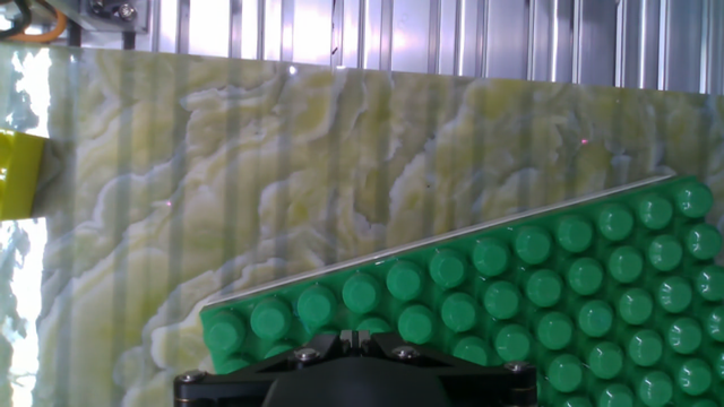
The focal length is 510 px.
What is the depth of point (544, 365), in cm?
36.9
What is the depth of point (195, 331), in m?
0.399
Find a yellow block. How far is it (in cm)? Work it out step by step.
Position in the image: (20, 146)
Endpoints: (22, 133), (22, 217)
Size in the image = 217 - 133 = 84 px
Physical size: about 6.2 cm
Depth = focal length * physical size / size in the image = 510 * 6.2 / 84 = 37.6 cm
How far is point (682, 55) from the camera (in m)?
0.446
